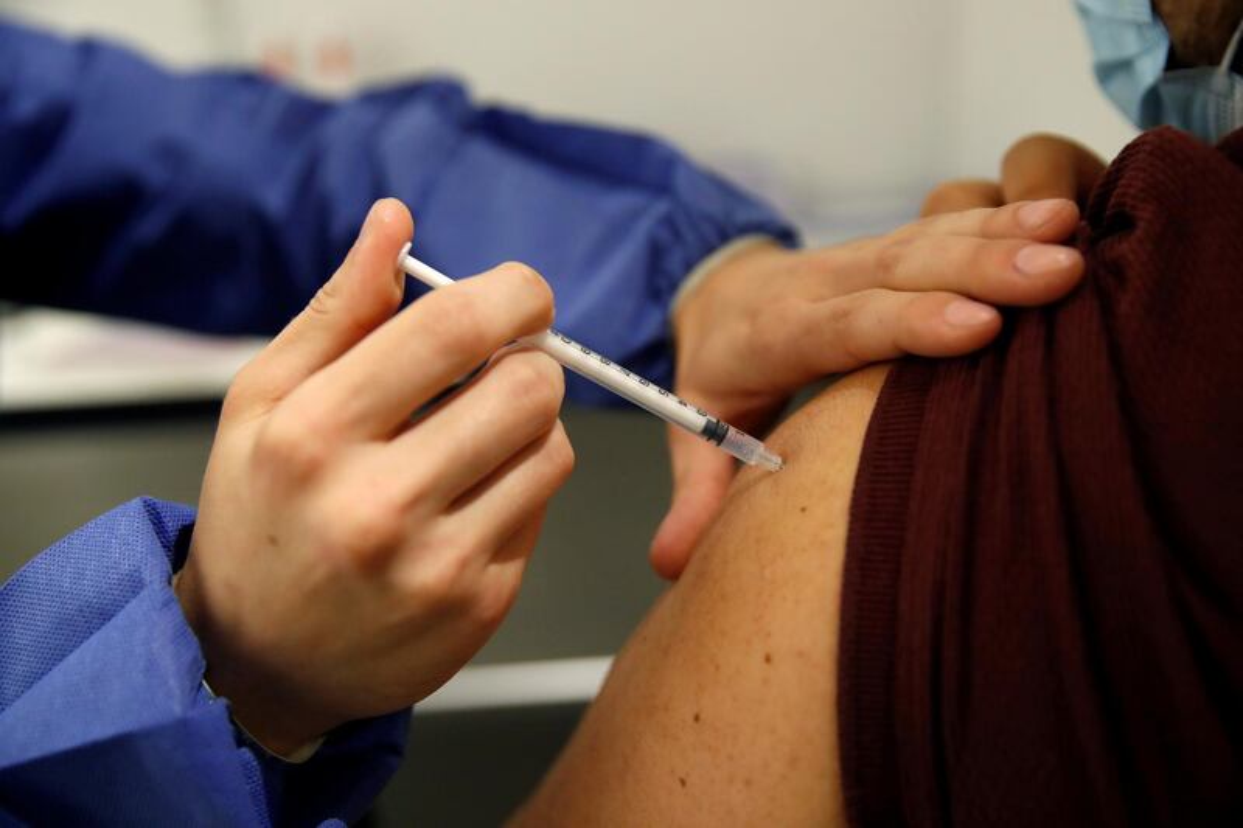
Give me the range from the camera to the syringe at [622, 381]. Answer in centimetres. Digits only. 36.5
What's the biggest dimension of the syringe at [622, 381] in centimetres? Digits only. 9.8
